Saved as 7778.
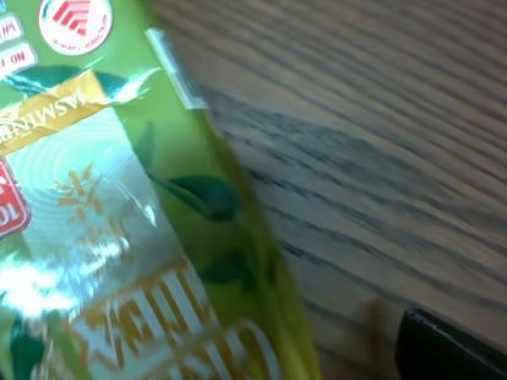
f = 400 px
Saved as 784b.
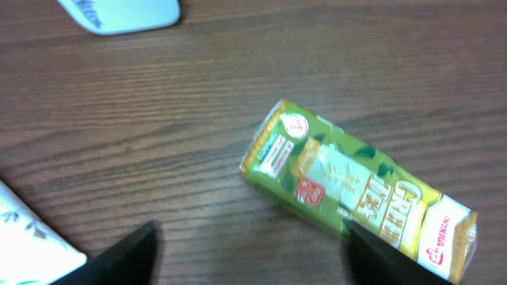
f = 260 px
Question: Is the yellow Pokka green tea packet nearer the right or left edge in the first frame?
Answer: Left

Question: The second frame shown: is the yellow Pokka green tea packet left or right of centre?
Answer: Right

